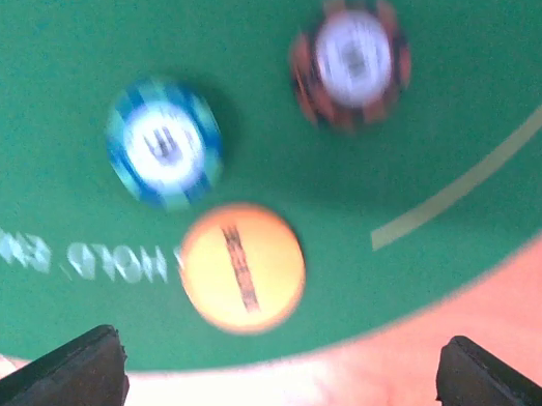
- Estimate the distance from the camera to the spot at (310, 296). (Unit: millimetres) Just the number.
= 164
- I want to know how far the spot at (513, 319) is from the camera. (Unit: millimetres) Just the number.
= 165
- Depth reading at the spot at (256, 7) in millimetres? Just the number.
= 153
